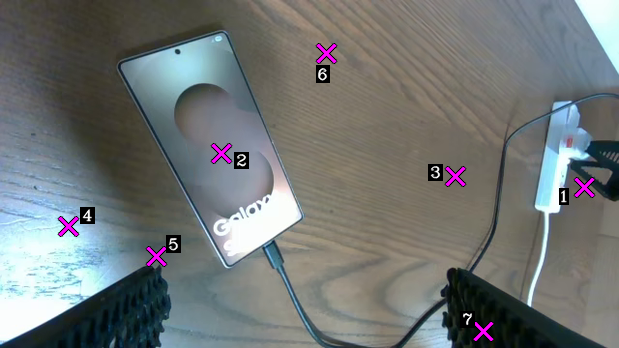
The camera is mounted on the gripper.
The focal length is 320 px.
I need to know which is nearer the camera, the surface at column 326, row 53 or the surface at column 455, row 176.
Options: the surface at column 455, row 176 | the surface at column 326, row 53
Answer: the surface at column 326, row 53
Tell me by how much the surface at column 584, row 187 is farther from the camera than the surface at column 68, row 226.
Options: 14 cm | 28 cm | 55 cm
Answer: 55 cm
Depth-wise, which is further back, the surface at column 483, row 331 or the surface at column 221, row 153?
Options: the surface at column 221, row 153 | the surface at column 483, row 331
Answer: the surface at column 221, row 153
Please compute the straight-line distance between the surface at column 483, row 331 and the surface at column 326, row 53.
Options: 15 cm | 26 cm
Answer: 26 cm
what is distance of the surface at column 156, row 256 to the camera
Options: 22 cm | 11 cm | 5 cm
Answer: 22 cm
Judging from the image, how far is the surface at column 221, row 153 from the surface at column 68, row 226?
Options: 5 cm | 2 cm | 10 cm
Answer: 10 cm
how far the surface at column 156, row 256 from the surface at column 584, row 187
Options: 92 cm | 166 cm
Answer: 92 cm
